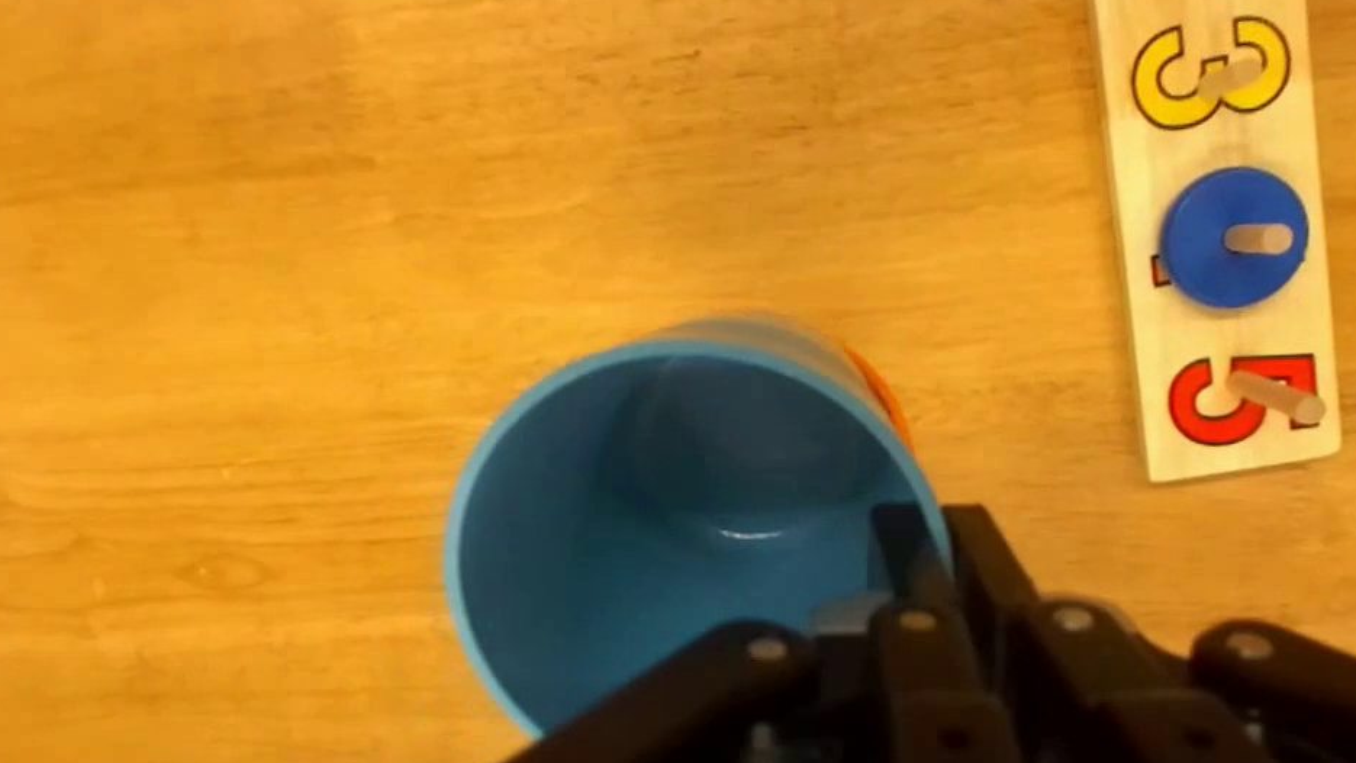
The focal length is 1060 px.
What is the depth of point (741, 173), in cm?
32.4
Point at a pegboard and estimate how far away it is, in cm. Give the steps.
Position in the image: (1194, 147)
Edge pixels: (1114, 210), (1320, 186)
Size in pixels = √((1320 - 1114)² + (210 - 186)²) = 207 px
Physical size ≈ 5.6 cm
Distance from the camera = focal length · physical size / size in pixels = 1060 · 5.6 / 207 = 28.7 cm
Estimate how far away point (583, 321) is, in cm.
33.9
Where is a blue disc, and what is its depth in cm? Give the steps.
Position in the image: (1200, 241)
Edge pixels: (1234, 167), (1234, 309)
Size in pixels = 309 - 167 = 142 px
Physical size ≈ 3.9 cm
Distance from the camera = focal length · physical size / size in pixels = 1060 · 3.9 / 142 = 29.1 cm
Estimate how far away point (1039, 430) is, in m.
0.328
